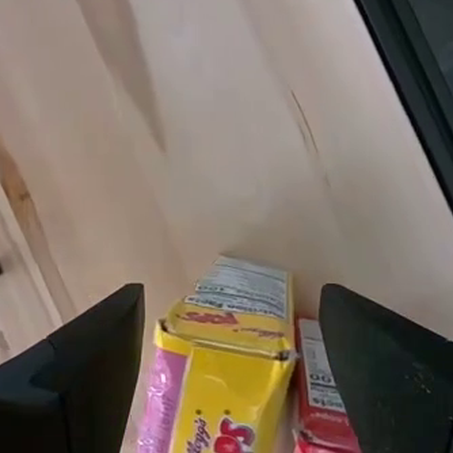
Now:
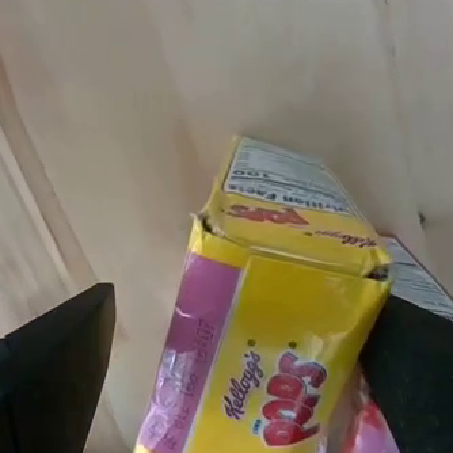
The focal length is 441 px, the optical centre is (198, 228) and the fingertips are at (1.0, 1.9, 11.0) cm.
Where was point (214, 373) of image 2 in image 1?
[175, 437]
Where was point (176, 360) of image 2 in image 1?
[149, 428]
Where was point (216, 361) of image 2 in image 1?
[176, 427]
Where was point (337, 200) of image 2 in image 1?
[272, 305]
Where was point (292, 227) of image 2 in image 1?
[225, 326]
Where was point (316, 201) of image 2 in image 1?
[253, 307]
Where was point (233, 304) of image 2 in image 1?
[184, 382]
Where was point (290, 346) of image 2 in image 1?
[226, 413]
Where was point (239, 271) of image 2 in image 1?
[186, 358]
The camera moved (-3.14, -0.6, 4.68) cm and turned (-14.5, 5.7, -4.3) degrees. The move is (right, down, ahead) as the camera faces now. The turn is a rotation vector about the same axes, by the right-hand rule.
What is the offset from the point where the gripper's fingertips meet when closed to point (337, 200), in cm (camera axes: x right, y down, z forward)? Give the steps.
Same point in image 1: (272, 305)
Lens distortion: small
Corrected for the turn = (272, 305) rotated by (14.5, -5.7, 4.3) degrees = (225, 196)
Parallax in x = 225 - 337 = -112 px
Pixels from centre = 225 - 198 = 27 px
Depth = (focal length × move right - pixels from centre × move ahead) / parallax = (441 × (-3.14) - 27 × 4.68) / (-112) = (-1384.74 - 126.36) / (-112) = -1511.1 / (-112) = 13.5 cm
Right of the camera = (x - centre x) × depth / focal length = (337 - 198) × 13.5 / 441 = 4.3 cm
Down from the camera = (y - centre y) × depth / focal length = (200 - 228) × 13.5 / 441 = -0.9 cm
From the fingertips = (right, down, depth) - fingertips = (4.3, -0.9, 13.5) - (1.0, 1.9, 11.0) = (3.3, -2.8, 2.5) cm
Would closing now pinch that exact spot? no
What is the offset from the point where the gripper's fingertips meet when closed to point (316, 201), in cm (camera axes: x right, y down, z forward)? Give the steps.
Same point in image 1: (253, 307)
Lens distortion: small
Corrected for the turn = (253, 307) rotated by (14.5, -5.7, 4.3) degrees = (206, 197)
Parallax in x = 206 - 316 = -110 px
Pixels from centre = 206 - 198 = 8 px
Depth = (focal length × move right - pixels from centre × move ahead) / parallax = (441 × (-3.14) - 8 × 4.68) / (-110) = (-1384.74 - 37.44) / (-110) = -1422.18 / (-110) = 12.9 cm
Right of the camera = (x - centre x) × depth / focal length = (316 - 198) × 12.9 / 441 = 3.5 cm
Down from the camera = (y - centre y) × depth / focal length = (201 - 228) × 12.9 / 441 = -0.8 cm
From the fingertips = (right, down, depth) - fingertips = (3.5, -0.8, 12.9) - (1.0, 1.9, 11.0) = (2.5, -2.7, 1.9) cm
Would closing now pinch that exact spot? no
